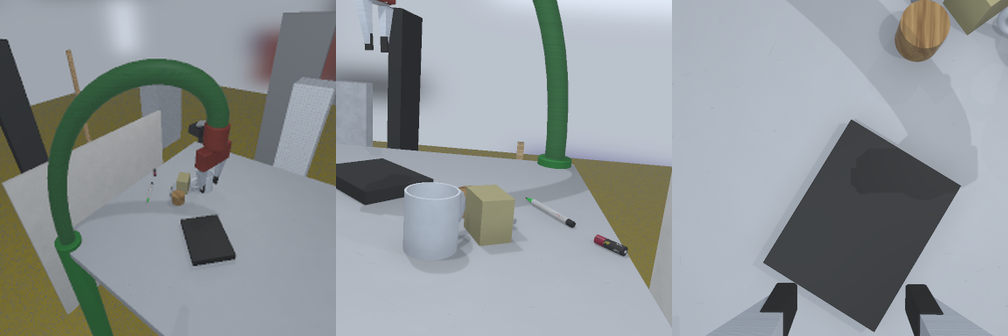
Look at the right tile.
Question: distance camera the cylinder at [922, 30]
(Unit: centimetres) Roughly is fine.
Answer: 37 cm.

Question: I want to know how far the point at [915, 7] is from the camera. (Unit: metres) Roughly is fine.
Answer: 0.37 m.

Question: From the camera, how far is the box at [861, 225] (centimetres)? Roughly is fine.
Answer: 38 cm.

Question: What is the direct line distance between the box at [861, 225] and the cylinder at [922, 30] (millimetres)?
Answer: 221 mm.

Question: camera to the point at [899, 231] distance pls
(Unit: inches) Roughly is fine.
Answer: 15 in.

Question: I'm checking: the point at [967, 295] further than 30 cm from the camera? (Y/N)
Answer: Y.

